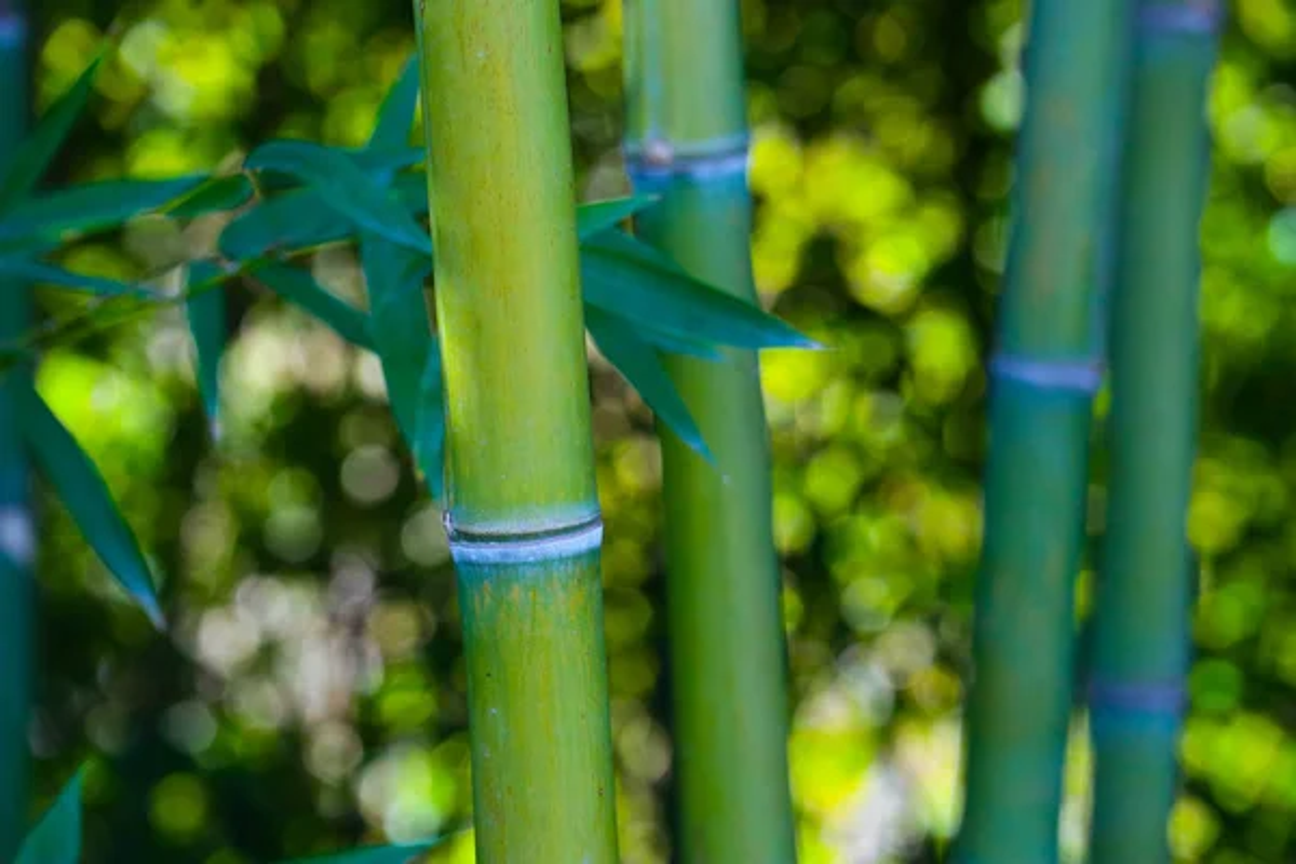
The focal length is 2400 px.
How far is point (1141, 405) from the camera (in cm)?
105.3
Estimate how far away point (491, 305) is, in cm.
73.6
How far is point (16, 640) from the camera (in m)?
1.194
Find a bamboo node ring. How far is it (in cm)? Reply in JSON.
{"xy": [523, 545], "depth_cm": 75.3}
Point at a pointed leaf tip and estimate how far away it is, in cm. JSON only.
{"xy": [87, 500], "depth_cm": 94.4}
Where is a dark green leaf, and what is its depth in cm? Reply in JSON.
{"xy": [398, 325], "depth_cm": 87.2}
